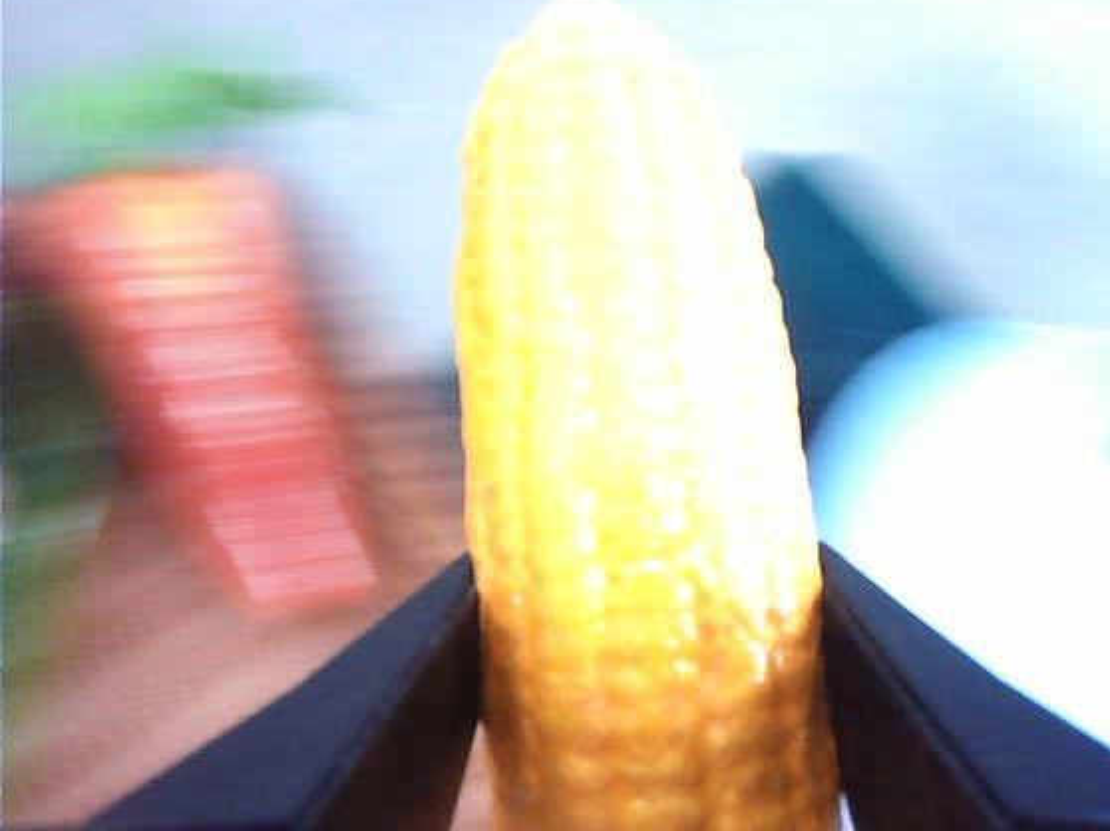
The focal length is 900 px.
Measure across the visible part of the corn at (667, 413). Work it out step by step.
Physical size ~ 3.9 cm
Endpoints: (463, 429), (796, 404)
Size in pixels = sqrt((796 - 463)**2 + (429 - 404)**2) = 334 px
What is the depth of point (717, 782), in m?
0.088
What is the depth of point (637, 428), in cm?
9.2
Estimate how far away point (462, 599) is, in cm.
10.6
